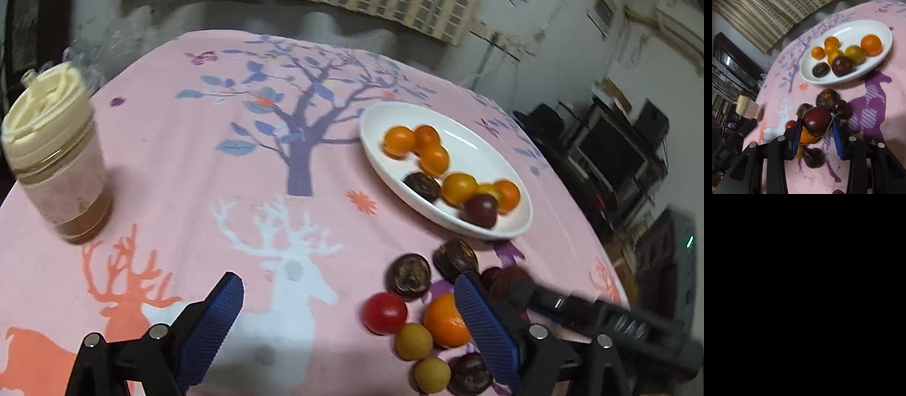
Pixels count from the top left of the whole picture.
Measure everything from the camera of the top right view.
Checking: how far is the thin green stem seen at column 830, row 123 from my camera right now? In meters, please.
0.115
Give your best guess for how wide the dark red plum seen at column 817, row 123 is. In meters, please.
0.034
